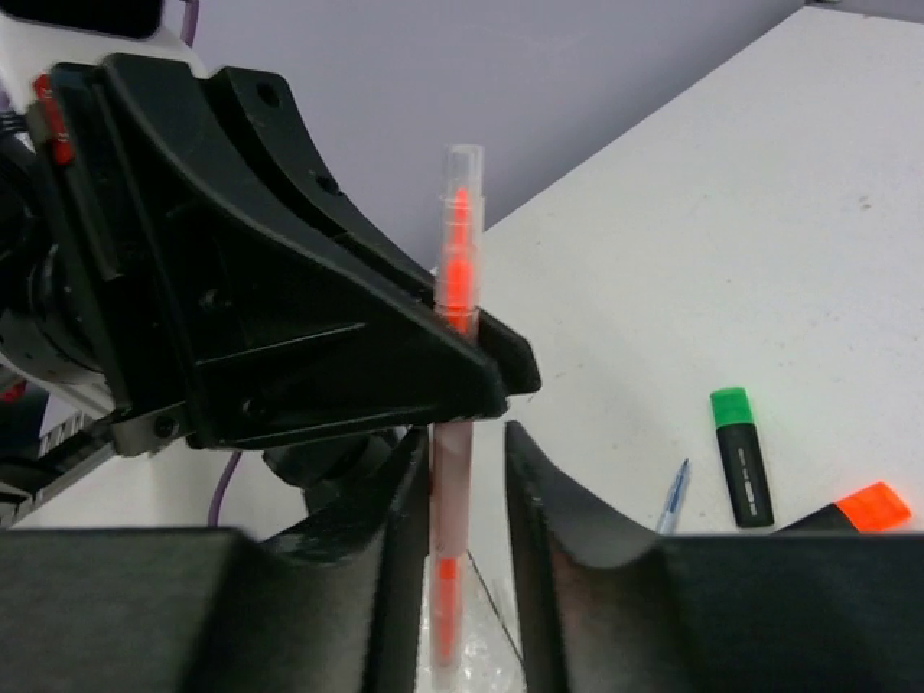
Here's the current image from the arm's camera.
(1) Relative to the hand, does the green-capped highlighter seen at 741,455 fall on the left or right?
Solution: right
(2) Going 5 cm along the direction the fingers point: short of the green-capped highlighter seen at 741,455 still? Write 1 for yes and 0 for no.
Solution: 1
